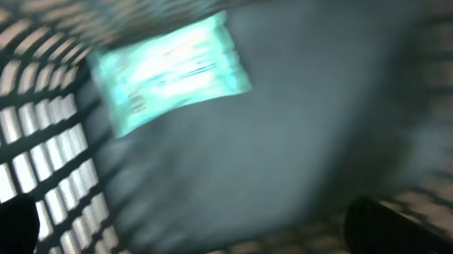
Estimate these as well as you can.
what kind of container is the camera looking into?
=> it looks like a plastic basket with rows of slots in its sides.
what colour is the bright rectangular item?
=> it's a pale teal or mint green.
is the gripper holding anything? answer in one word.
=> no
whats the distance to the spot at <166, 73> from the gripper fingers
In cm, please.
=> 21.4 cm
